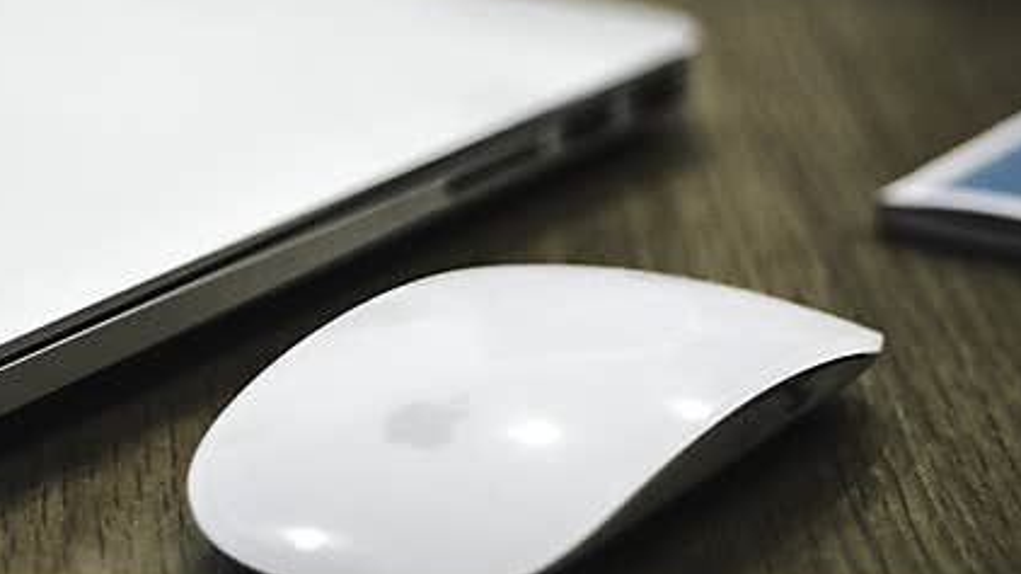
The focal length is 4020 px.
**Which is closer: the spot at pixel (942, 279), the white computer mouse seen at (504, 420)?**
the white computer mouse seen at (504, 420)

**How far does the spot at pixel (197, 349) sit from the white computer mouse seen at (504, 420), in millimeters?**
67 millimeters

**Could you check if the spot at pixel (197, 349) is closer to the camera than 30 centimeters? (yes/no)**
no

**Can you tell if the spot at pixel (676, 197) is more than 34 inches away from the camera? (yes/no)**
no

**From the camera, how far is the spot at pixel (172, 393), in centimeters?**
55.2 centimeters

